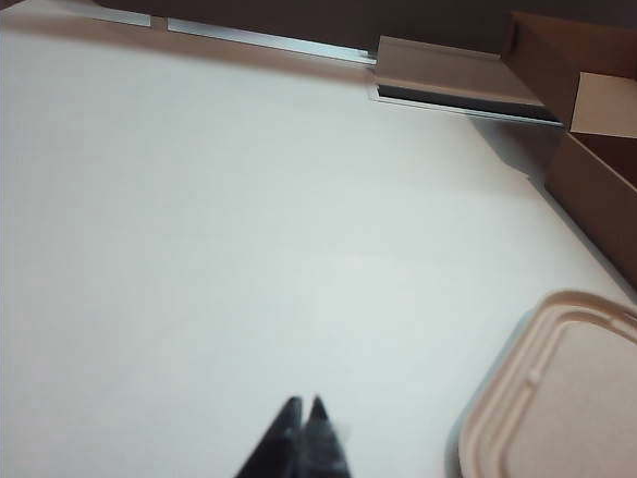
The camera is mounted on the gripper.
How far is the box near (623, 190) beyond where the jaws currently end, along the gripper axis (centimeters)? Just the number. 31.2
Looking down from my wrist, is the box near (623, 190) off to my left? No.
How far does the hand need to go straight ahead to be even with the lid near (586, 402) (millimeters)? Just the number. 132
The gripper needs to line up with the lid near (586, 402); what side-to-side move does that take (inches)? right 5.5
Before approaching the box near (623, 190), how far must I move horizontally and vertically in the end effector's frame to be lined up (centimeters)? right 23.1, down 10.1
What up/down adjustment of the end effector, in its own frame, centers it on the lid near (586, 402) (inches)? down 5.8
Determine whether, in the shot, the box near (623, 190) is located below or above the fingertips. Above.
